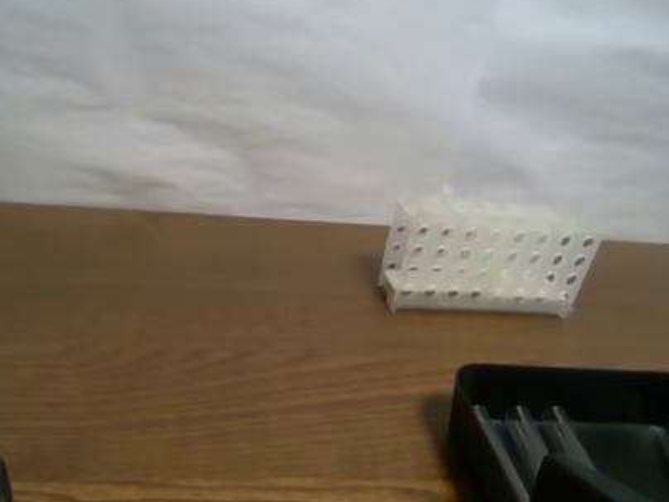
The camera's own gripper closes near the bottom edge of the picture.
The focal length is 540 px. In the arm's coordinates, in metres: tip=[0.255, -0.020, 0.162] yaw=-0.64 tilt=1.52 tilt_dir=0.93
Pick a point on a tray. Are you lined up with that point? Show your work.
Tray: pixel (610, 383)
Spot straight below the gripper: below the image
Error right in the image ≈ 0.242 m
Error up in the image ≈ 0.225 m
Image right, in the arm's axes = (cos(yaw), sin(yaw)) = (cos(-0.64), sin(-0.64)) = (0.802, -0.597)
Image up, in the arm's axes = (-sin(yaw), cos(yaw)) = (0.597, 0.802)
Move = error right · image right + error up · image up = 0.242 · (0.802, -0.597) + 0.225 · (0.597, 0.802) = (0.328, 0.036) m
New position = tip + move = (0.255, -0.020) + (0.328, 0.036) = (0.583, 0.016) m
Distance to move = √(0.328² + 0.036²) = 0.330 m
Lined up (within 0.02 m)? 0.330 ≥ 0.02, so no
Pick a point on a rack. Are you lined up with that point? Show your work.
Rack: pixel (486, 257)
Spot straight below the gripper: below the image
Error right in the image ≈ 0.195 m
Error up in the image ≈ 0.368 m
Image right, in the arm's axes = (cos(yaw), sin(yaw)) = (cos(-0.64), sin(-0.64)) = (0.802, -0.597)
Image up, in the arm's axes = (-sin(yaw), cos(yaw)) = (0.597, 0.802)
Move = error right · image right + error up · image up = 0.195 · (0.802, -0.597) + 0.368 · (0.597, 0.802) = (0.376, 0.179) m
New position = tip + move = (0.255, -0.020) + (0.376, 0.179) = (0.631, 0.159) m
Distance to move = √(0.376² + 0.179²) = 0.416 m
Lined up (within 0.02 m)? 0.416 ≥ 0.02, so no
